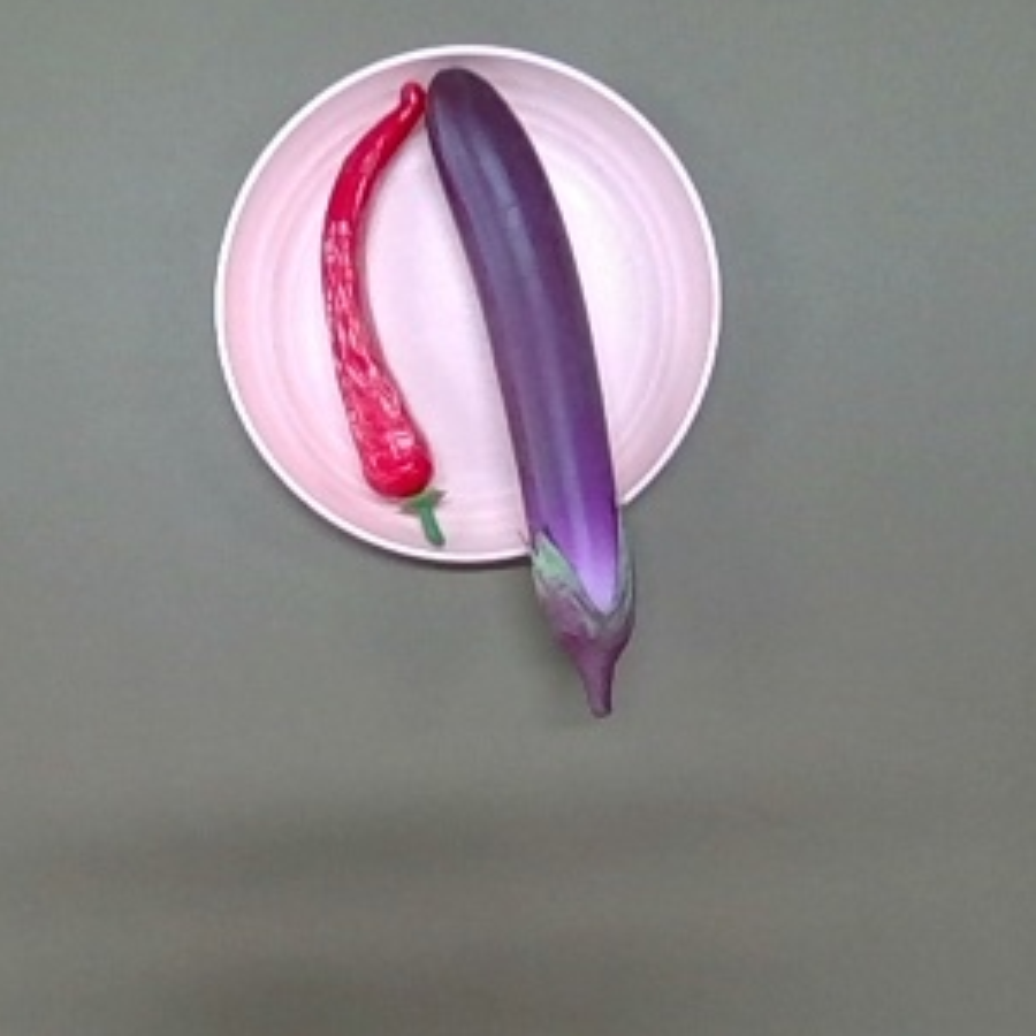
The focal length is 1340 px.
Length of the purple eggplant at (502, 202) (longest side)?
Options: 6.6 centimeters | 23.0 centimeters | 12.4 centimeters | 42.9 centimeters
23.0 centimeters
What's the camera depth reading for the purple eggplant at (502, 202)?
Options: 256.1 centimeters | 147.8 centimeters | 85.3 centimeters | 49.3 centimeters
49.3 centimeters
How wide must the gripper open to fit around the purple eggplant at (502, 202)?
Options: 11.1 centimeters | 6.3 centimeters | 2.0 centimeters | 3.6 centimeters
3.6 centimeters
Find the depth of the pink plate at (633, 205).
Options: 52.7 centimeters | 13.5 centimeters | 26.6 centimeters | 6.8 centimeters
52.7 centimeters
